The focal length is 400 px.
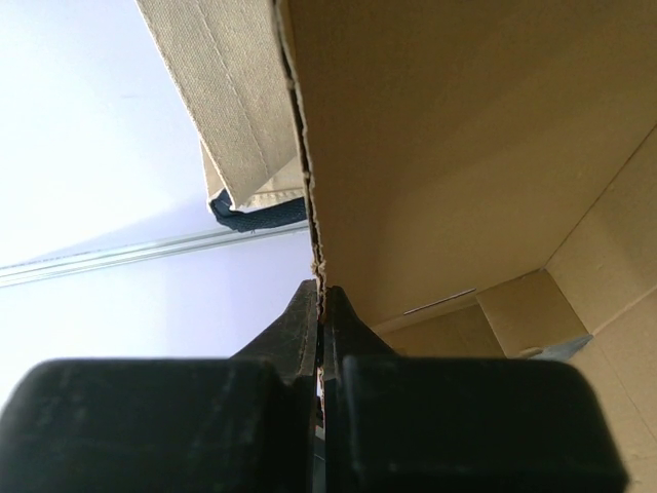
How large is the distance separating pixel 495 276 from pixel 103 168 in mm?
629

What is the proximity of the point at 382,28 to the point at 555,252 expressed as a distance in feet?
0.844

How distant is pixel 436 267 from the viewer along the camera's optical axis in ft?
0.810

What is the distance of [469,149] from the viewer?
159mm

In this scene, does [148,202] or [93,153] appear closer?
[93,153]

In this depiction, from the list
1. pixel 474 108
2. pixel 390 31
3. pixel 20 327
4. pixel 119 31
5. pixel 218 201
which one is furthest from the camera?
pixel 20 327

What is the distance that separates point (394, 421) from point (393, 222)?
156 mm

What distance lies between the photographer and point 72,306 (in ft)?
2.744

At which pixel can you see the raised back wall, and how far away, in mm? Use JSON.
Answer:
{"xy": [431, 134], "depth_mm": 144}

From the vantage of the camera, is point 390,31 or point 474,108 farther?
point 474,108

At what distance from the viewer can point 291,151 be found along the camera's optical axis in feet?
0.716

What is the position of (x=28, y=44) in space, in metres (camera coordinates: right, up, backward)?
(-0.346, 0.231, -0.457)

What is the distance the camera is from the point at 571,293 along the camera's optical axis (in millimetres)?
295

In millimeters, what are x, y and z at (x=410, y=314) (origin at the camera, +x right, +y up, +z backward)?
(60, -52, -304)

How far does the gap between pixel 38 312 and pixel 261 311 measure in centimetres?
47.0

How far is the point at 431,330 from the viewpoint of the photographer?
326mm

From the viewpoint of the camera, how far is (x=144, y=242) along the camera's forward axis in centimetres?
87.4

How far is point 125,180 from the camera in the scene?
2.267ft
